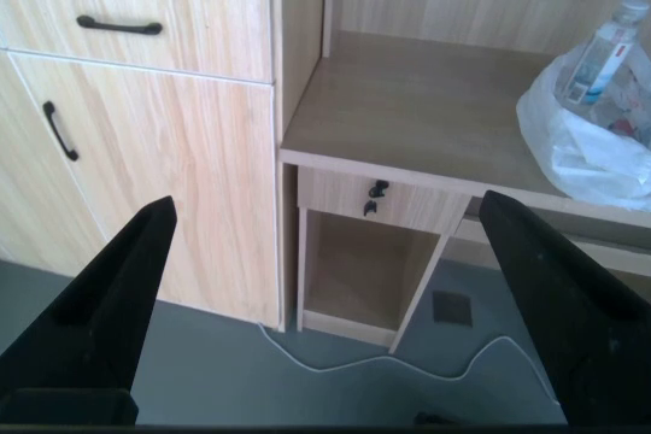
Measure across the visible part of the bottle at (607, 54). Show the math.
Real size ≈ 5.0 cm
Edges: (589, 42), (620, 63)
Apparent size = √((620 - 589)² + (63 - 42)²) = 37 px
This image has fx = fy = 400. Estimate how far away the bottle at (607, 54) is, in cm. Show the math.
Depth = focal length × real size / apparent size = 400 × 5.0 / 37 = 54.1 cm
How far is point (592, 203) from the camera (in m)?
0.51
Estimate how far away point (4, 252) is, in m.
1.05
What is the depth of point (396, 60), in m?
0.75
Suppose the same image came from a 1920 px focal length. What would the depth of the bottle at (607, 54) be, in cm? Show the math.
Depth = focal length × real size / apparent size = 1920 × 5.0 / 37 = 259.5 cm
